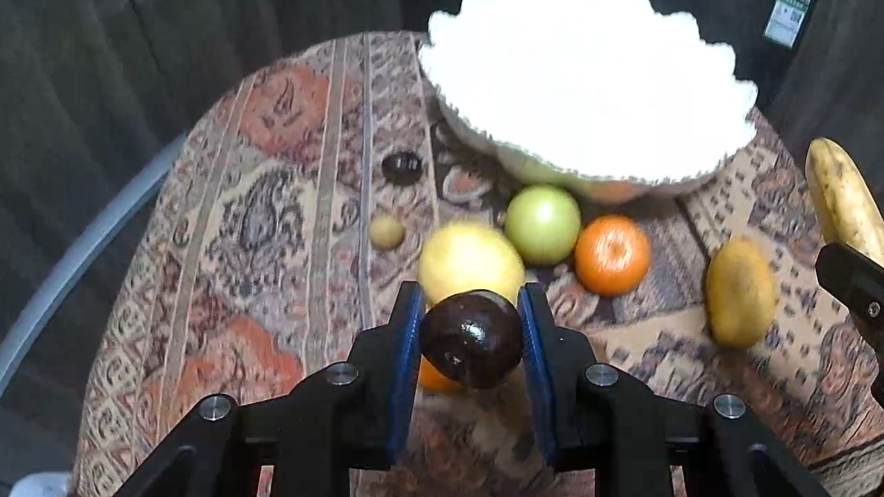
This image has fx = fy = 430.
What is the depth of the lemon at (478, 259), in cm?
23.6
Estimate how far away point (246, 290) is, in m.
0.255
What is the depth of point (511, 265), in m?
0.229
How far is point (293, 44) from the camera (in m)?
0.553
